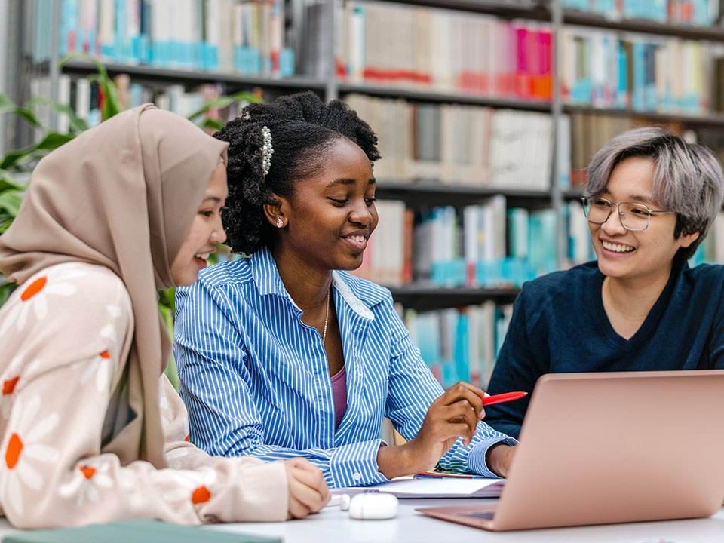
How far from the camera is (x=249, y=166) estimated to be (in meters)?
1.83

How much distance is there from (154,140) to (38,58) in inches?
92.6

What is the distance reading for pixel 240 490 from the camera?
1.13 meters

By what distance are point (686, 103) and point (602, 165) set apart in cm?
238

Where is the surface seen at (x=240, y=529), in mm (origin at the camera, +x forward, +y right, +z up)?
(1114, -127, -268)

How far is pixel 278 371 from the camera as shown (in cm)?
169

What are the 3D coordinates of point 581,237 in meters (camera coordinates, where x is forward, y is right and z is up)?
(3.99, 0.82, 0.13)

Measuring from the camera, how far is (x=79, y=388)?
3.50ft

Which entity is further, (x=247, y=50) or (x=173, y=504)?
(x=247, y=50)

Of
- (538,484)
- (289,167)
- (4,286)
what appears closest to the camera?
(538,484)

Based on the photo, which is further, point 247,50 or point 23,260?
point 247,50

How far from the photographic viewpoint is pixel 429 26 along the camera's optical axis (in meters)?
3.77

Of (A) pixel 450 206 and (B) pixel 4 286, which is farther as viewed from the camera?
(A) pixel 450 206

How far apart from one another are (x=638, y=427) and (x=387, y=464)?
1.69ft

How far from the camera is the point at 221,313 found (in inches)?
65.1

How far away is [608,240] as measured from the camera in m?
2.03

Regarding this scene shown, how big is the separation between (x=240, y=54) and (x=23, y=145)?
76 cm

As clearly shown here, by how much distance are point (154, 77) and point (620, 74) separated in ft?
5.83

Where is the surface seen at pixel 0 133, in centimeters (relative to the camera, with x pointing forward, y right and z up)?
(346, -116, 44)

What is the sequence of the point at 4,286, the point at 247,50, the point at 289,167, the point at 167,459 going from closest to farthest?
the point at 167,459, the point at 289,167, the point at 4,286, the point at 247,50

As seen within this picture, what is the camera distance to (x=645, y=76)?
4.16m

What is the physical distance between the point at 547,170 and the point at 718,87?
938 millimetres

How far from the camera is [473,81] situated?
388 centimetres
